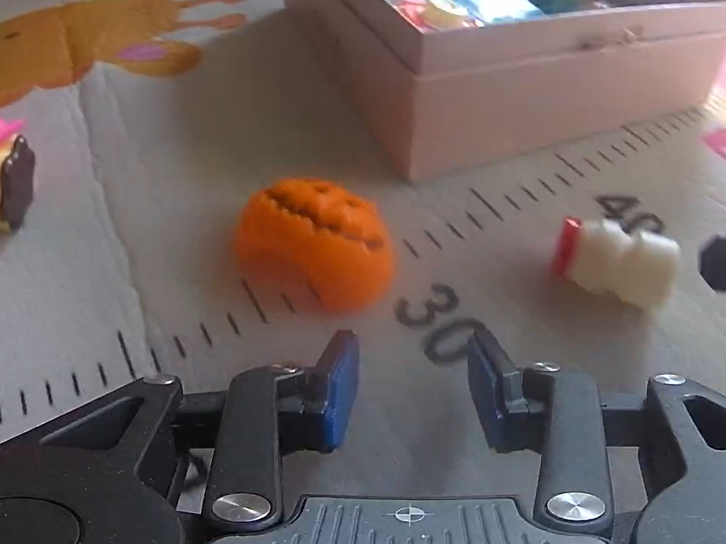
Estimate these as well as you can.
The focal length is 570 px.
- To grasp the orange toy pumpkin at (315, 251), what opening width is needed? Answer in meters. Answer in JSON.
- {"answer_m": 0.056}
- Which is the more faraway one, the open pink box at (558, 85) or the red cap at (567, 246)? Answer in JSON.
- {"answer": "open pink box"}
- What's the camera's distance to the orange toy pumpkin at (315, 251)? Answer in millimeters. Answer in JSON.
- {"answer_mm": 179}
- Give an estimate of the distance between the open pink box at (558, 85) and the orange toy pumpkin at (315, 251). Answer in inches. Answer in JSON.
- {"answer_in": 5.1}
